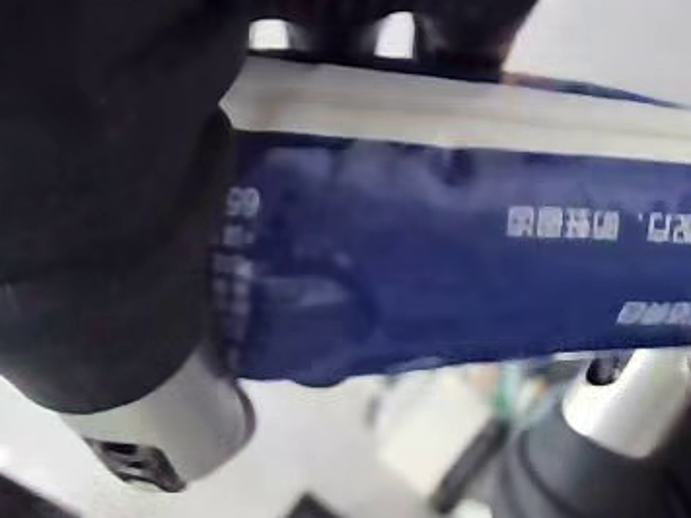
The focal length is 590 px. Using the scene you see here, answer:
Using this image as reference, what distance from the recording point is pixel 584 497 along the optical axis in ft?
0.45

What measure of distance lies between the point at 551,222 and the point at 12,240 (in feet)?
0.25

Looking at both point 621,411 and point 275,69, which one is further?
point 621,411

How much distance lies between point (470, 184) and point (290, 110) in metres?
0.03

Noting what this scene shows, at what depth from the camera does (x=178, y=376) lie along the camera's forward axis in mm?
85

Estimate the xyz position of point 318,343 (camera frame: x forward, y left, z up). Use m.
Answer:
(0.095, 0.004, -0.014)

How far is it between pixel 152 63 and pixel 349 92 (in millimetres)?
37

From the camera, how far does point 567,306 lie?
103mm

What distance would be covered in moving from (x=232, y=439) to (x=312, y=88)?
0.193 feet

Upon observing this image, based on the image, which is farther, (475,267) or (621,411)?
(621,411)

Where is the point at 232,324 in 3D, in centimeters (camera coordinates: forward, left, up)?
(9.1, 1.8, -1.0)

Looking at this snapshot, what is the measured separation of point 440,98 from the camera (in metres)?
0.09

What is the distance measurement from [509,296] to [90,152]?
0.07 m

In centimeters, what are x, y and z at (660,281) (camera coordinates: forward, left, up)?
(10.6, -5.1, -0.4)

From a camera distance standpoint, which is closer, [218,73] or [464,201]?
[218,73]

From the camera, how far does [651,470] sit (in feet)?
0.45

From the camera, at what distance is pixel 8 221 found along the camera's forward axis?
5.4 centimetres

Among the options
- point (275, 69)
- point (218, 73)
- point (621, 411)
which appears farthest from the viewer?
point (621, 411)

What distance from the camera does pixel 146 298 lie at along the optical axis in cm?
7.4

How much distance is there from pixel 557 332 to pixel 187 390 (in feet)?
0.20

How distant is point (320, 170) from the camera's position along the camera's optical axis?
87 millimetres

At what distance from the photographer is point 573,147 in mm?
97

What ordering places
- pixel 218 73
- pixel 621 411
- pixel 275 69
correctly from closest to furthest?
1. pixel 218 73
2. pixel 275 69
3. pixel 621 411
